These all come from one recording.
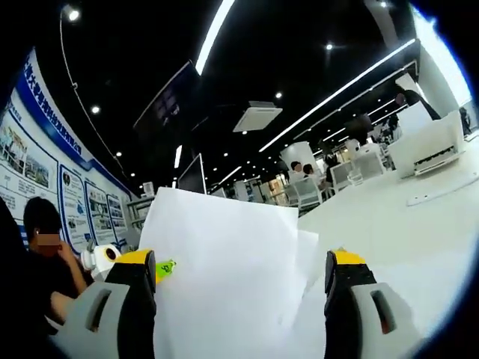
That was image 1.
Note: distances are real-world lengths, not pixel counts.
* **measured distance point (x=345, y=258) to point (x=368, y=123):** 3.36 meters
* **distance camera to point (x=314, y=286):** 0.17 meters
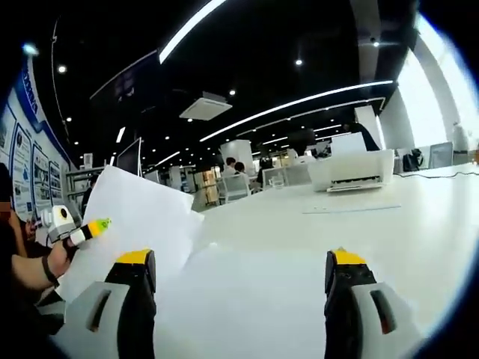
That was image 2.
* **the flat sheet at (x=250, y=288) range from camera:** 0.16 meters
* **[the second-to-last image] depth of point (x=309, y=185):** 2.68 meters
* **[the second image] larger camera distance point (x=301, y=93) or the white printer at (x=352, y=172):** point (x=301, y=93)
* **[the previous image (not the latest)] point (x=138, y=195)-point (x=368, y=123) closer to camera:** point (x=368, y=123)
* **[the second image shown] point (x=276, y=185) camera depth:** 1.04 meters
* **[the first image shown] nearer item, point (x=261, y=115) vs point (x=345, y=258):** point (x=345, y=258)
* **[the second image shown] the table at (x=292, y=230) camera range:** 0.32 meters
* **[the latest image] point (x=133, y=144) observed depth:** 0.62 meters
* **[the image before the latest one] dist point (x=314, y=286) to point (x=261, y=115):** 3.38 meters
